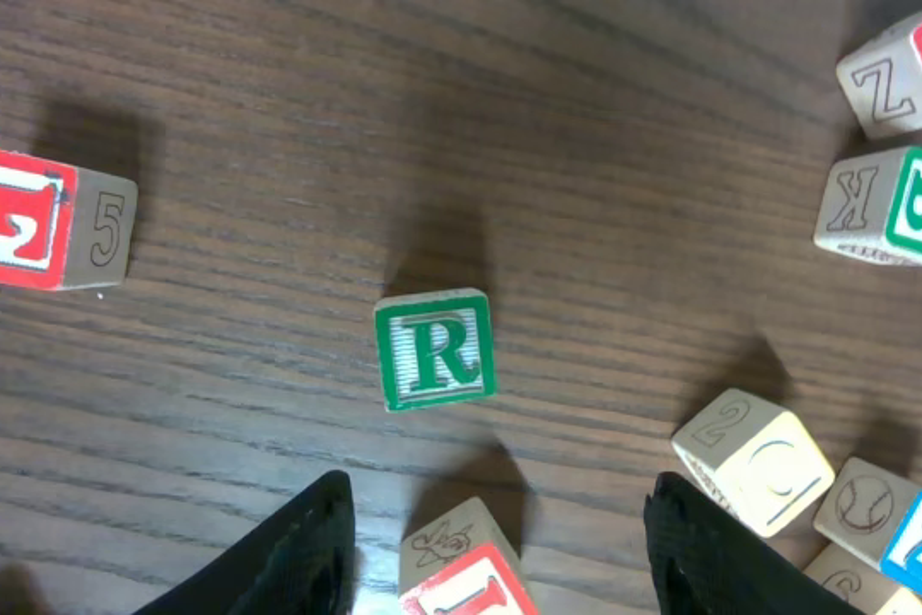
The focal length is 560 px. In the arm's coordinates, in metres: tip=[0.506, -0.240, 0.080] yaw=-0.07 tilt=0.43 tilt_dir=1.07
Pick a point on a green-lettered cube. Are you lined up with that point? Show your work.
Green-lettered cube: at (434, 330)
Going straight down, the gripper lands at: (445, 396)
Error right in the picture ~ -0.006 m
Error up in the picture ~ 0.025 m
Picture right, in the arm's axes = (cos(yaw), sin(yaw)) = (cos(-0.07), sin(-0.07)) = (0.998, -0.070)
Picture up, in the arm's axes = (-sin(yaw), cos(yaw)) = (0.070, 0.998)
Move = error right * picture right + error up * picture up = -0.006 * (0.998, -0.070) + 0.025 * (0.070, 0.998) = (-0.004, 0.025) m
Target = tip + move = (0.506, -0.240) + (-0.004, 0.025) = (0.502, -0.215) m
Distance to move = sqrt((-0.004)**2 + 0.025**2) = 0.025 m
Lined up (within 0.02 m)? 0.025 >= 0.02, so no
